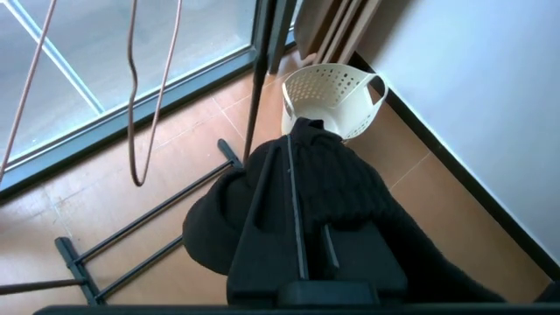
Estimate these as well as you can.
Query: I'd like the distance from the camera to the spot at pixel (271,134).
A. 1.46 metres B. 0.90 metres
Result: A.
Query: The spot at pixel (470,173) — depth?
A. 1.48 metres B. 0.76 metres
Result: A.
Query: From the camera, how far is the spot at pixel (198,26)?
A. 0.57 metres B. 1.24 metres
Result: B.
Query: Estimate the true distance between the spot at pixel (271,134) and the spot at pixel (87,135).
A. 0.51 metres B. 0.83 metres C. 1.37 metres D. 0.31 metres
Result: B.
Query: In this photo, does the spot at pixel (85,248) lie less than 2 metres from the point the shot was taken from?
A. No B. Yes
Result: B.
